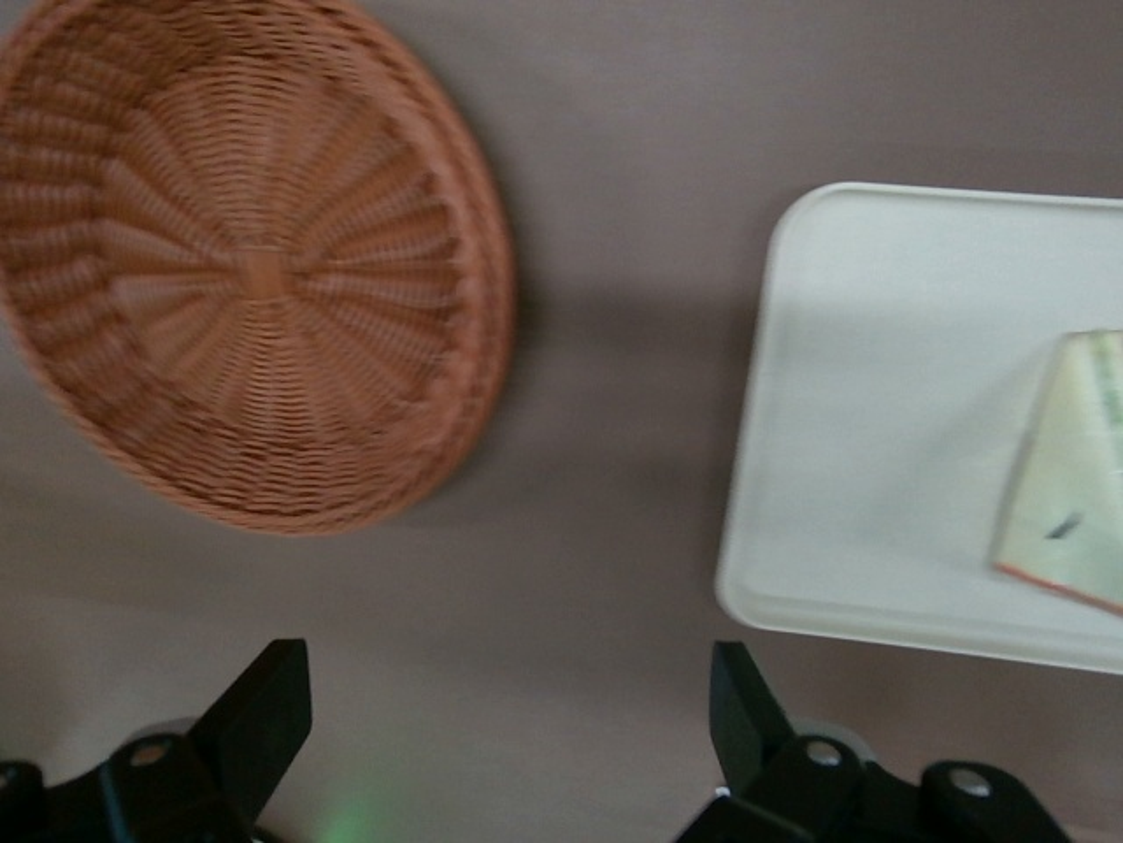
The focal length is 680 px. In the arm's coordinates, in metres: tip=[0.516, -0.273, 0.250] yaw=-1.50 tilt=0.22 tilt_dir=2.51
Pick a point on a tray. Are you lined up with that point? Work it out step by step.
Tray: pixel (878, 404)
Where the gripper would land: (604, 380)
Offset right in the image ≈ 0.154 m
Offset up in the image ≈ -0.010 m
Image right, in the arm's axes = (cos(yaw), sin(yaw)) = (cos(-1.50), sin(-1.50)) = (0.071, -0.997)
Image up, in the arm's axes = (-sin(yaw), cos(yaw)) = (0.997, 0.071)
Move = offset right × image right + offset up × image up = 0.154 × (0.071, -0.997) + (-0.010) × (0.997, 0.071) = (0.001, -0.154) m
Target = tip + move = (0.516, -0.273) + (0.001, -0.154) = (0.517, -0.427) m
Length of the move = √(0.001² + (-0.154)²) = 0.154 m
Lined up (within 0.02 m)? 0.154 ≥ 0.02, so no
